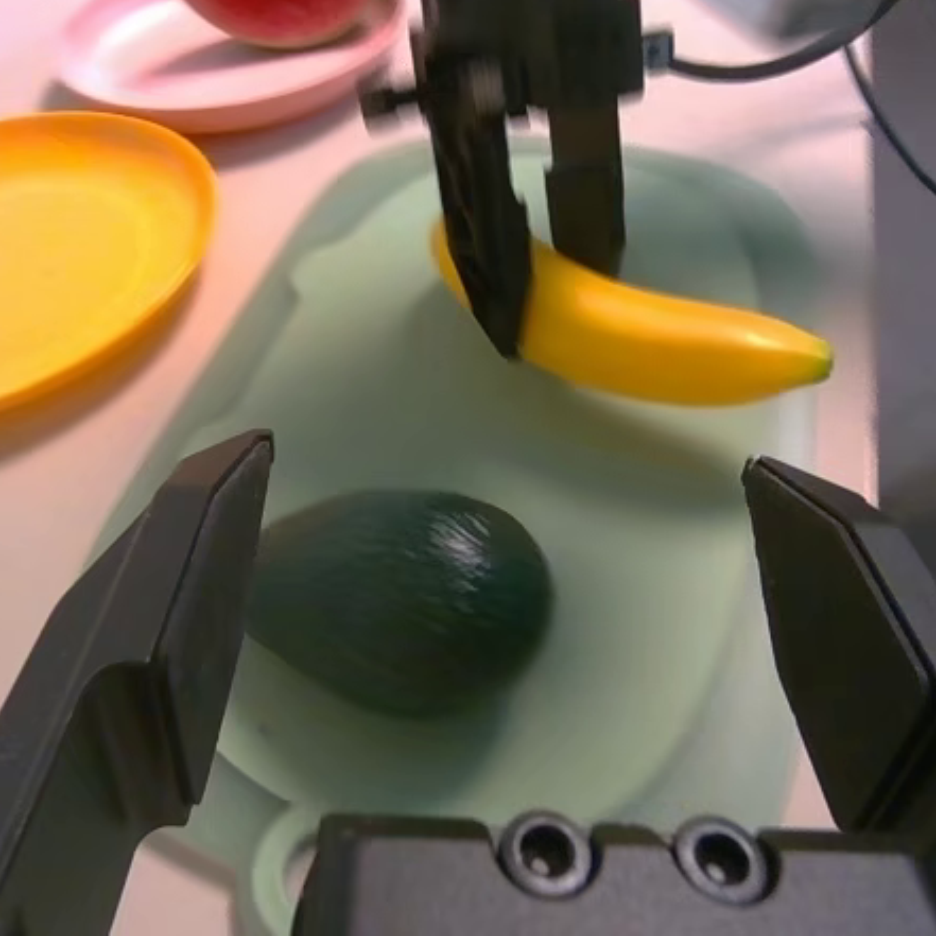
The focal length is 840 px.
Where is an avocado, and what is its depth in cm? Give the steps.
Position in the image: (404, 597)
Endpoints: (379, 709), (423, 490)
Size in pixels = √((423 − 379)² + (709 − 490)²) = 223 px
True size ≈ 5.2 cm
Distance = focal length × true size / size in pixels = 840 × 5.2 / 223 = 19.6 cm
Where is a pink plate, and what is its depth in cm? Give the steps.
Position in the image: (139, 56)
Endpoints: (62, 49), (387, 55)
Size in pixels = √((387 − 62)² + (55 − 49)²) = 325 px
True size ≈ 18.4 cm
Distance = focal length × true size / size in pixels = 840 × 18.4 / 325 = 47.6 cm
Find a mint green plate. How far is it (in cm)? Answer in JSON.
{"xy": [648, 718], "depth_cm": 22.2}
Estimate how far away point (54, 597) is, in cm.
26.4
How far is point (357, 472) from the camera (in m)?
0.28
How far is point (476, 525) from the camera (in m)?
0.19
